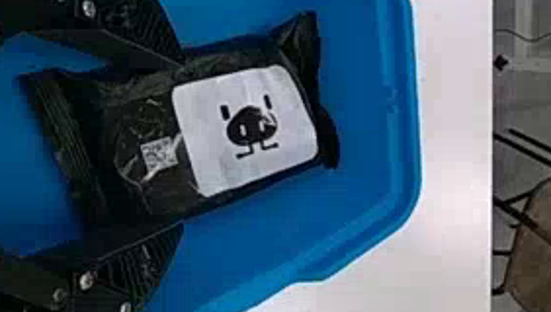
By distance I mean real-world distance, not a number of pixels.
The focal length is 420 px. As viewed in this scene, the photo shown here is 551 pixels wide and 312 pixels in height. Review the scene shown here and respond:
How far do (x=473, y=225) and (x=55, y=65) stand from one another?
391 mm

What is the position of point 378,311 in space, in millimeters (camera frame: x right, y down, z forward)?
(90, 136, 364)

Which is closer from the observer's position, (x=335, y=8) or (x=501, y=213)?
(x=335, y=8)

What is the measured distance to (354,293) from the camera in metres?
0.34

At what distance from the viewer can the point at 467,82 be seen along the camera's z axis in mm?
353

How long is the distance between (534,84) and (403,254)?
1.90m

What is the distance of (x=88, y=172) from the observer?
188 millimetres

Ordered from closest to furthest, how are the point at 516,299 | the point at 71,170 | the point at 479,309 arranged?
the point at 71,170, the point at 479,309, the point at 516,299

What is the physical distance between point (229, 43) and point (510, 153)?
6.653 ft

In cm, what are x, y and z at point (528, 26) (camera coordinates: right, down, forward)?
(66.1, -34.1, 102.3)

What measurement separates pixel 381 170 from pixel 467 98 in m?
0.18

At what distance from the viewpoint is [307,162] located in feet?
0.77

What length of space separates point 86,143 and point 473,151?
0.33m

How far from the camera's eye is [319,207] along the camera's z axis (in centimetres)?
23.2

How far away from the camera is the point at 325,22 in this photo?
8.50 inches

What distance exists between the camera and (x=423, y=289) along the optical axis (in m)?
0.40

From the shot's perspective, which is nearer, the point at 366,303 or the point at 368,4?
the point at 368,4

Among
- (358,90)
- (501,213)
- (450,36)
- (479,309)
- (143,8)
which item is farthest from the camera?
(501,213)

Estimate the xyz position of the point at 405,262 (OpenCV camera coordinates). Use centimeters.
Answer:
(11.7, 9.5, 36.9)

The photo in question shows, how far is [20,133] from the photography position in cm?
18.8

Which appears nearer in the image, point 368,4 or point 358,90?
point 368,4

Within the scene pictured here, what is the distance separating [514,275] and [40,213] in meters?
1.44

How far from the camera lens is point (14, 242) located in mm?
196
